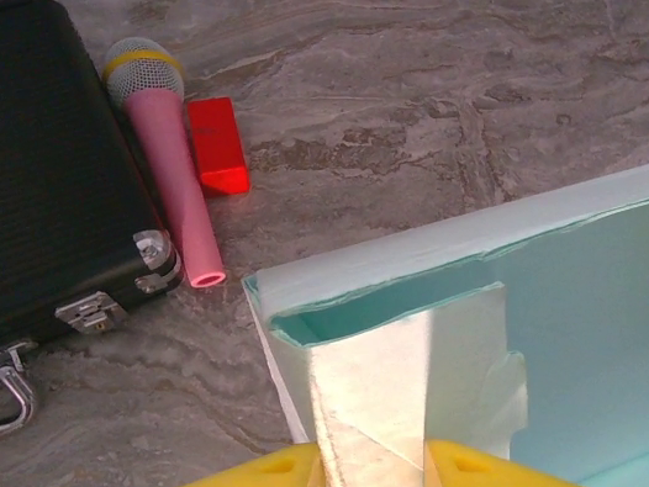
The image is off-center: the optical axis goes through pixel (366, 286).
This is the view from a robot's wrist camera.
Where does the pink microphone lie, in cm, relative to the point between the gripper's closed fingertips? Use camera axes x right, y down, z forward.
(-14.7, -17.2, 21.9)
